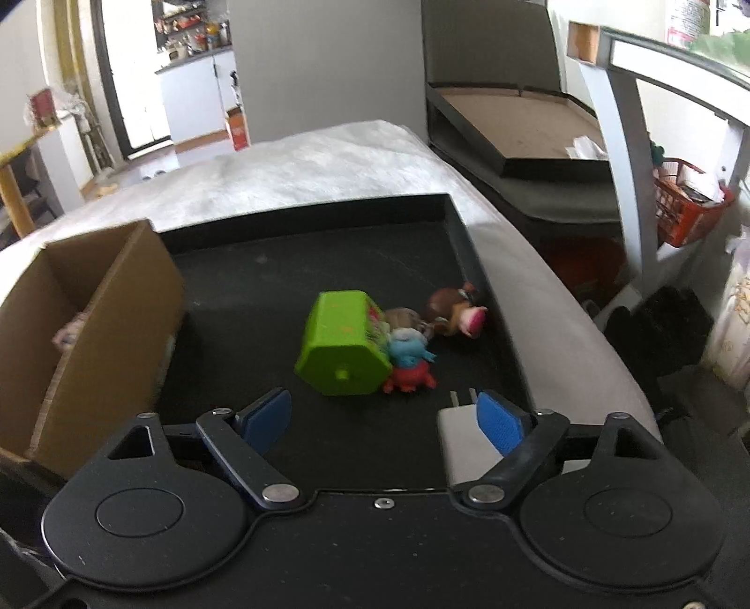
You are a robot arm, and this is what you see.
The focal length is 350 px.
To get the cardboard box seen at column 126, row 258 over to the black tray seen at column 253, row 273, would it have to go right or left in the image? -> Right.
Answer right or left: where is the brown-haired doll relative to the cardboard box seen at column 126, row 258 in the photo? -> Right.
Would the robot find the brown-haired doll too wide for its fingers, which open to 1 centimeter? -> Yes.
